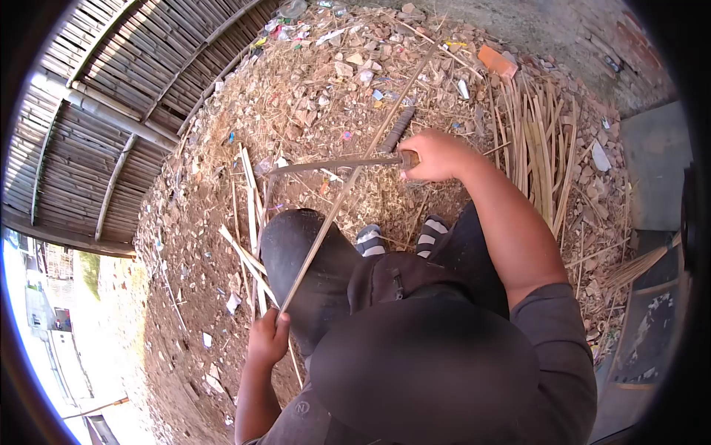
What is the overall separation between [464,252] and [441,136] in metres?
0.204

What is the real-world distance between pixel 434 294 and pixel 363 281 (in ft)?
0.385

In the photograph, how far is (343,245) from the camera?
0.451m

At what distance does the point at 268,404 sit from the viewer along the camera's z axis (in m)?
0.299

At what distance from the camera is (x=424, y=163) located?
0.344 meters

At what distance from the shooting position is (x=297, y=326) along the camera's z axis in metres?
0.420

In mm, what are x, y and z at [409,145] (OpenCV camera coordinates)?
(96, -123, 360)

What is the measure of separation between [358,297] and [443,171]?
0.226m

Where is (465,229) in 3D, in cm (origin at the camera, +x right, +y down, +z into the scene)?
(20.7, 1.9, 38.1)

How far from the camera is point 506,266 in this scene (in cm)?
27.4

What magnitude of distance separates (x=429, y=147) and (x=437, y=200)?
468 mm

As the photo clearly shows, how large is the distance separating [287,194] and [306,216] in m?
0.530

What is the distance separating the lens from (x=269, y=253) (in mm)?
427

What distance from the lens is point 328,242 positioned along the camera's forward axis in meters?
0.438

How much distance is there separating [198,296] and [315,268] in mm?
991

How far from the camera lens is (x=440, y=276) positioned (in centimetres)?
30.4

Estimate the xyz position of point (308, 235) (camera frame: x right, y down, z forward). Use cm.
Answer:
(-8.3, 3.0, 42.9)

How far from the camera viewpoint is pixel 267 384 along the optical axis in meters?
0.319
